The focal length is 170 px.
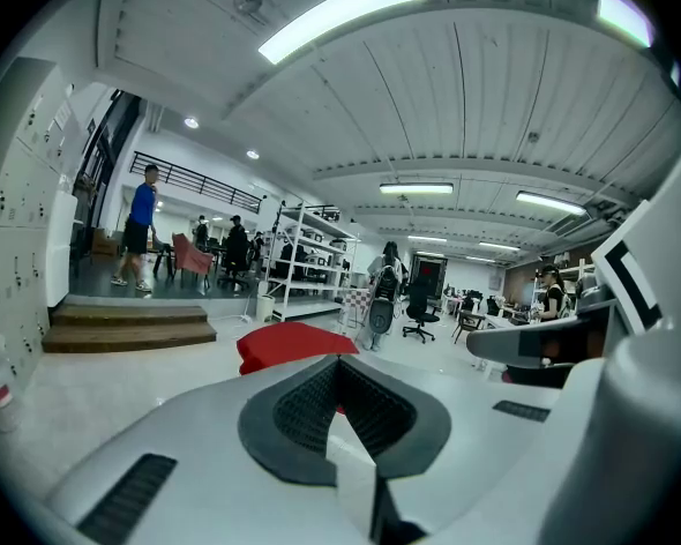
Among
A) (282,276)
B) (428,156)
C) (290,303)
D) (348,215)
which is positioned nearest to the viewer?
(428,156)

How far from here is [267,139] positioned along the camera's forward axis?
2165 mm

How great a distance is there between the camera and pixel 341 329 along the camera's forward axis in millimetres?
2855

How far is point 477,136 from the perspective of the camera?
1414 millimetres

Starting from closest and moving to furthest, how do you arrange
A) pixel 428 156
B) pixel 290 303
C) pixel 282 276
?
pixel 428 156
pixel 290 303
pixel 282 276

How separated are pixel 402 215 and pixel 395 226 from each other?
1.36 metres

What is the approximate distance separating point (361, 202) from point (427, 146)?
2.50m

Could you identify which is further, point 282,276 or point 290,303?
point 282,276

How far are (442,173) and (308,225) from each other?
254.8 cm

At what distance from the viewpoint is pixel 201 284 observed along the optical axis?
2591mm

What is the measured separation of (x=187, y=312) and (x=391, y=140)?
10.943 feet

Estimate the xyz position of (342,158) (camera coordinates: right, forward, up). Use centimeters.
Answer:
(3.6, 255.6, 187.1)

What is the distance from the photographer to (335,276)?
4.31 metres

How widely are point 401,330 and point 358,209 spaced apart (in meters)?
3.25

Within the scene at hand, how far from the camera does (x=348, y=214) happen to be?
437.0 cm

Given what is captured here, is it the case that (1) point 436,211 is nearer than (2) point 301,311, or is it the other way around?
(2) point 301,311

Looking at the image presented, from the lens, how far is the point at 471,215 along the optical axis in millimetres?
3217

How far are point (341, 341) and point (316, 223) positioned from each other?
2587 millimetres

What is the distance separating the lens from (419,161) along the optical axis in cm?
212.7

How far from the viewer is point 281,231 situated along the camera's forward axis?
2.86 metres

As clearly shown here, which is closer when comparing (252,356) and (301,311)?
(252,356)

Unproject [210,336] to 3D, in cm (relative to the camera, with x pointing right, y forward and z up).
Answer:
(-136.9, 152.3, -68.5)

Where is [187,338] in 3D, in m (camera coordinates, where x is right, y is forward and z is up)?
(-1.491, 1.306, -0.657)
